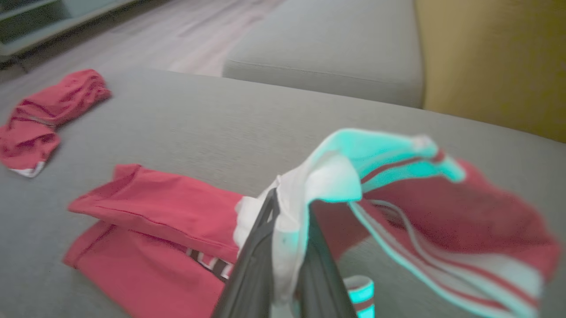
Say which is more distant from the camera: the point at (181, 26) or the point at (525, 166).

the point at (181, 26)

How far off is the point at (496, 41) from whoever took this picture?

350mm

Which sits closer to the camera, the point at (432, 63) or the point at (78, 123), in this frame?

the point at (78, 123)

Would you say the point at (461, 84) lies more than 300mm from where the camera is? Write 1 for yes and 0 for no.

1

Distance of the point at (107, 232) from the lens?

240mm

